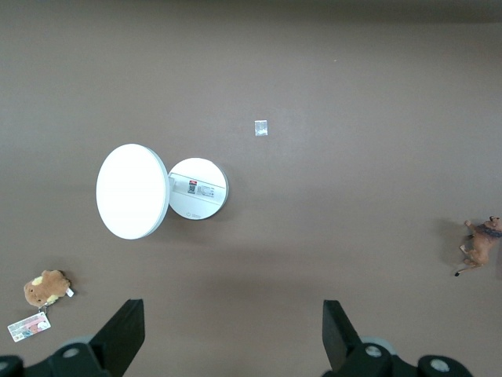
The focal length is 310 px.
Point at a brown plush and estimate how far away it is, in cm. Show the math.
Location: (45, 288)
Opposite edges: (38, 277), (55, 300)
Size in the image = √((55 − 38)² + (300 − 277)²) = 29 px
Actual size ≈ 5.6 cm
Distance from the camera = focal length × actual size / size in the image = 310 × 5.6 / 29 = 59.9 cm
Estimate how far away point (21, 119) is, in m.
0.615
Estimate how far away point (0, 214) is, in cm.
62.6
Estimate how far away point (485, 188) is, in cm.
58.6
